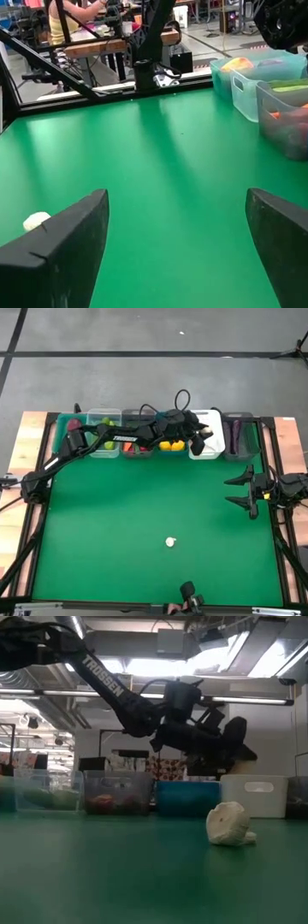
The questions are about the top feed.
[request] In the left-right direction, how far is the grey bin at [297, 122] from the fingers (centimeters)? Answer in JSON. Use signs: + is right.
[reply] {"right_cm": 18.6}
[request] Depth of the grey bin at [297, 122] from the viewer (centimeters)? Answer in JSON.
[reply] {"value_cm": 37.3}
